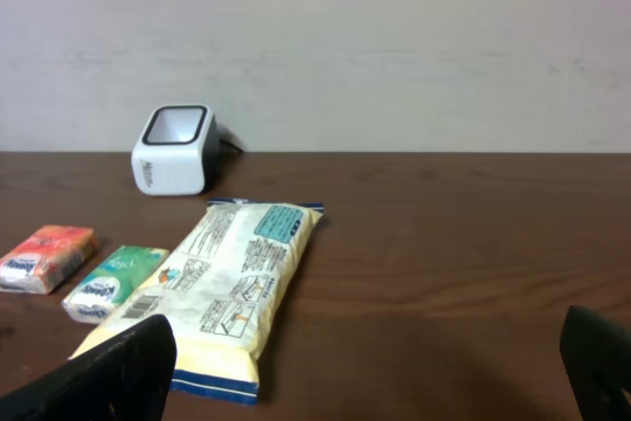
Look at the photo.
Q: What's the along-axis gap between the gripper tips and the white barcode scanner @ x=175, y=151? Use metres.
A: Roughly 0.378 m.
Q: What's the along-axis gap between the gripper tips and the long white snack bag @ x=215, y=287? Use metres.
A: Roughly 0.169 m.
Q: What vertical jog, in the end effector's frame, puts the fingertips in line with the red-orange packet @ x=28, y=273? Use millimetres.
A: Go 113 mm down.
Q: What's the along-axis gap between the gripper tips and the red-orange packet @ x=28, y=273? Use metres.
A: Roughly 0.197 m.
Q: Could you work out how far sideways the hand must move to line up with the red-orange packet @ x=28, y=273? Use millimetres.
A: That's 287 mm left.
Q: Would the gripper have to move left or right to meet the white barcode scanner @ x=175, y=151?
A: Left.
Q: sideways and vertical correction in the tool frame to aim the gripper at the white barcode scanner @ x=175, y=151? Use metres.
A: Go 0.231 m left and 0.057 m down.
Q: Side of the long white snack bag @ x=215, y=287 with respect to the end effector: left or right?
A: Pretty sure it's left.
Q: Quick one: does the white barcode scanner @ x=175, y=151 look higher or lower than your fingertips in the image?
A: The white barcode scanner @ x=175, y=151 is higher in the image.
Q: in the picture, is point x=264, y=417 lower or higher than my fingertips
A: Point x=264, y=417 is lower in the picture.
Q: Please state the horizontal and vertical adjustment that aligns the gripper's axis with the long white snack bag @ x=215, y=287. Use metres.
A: It's 0.114 m left and 0.105 m down.
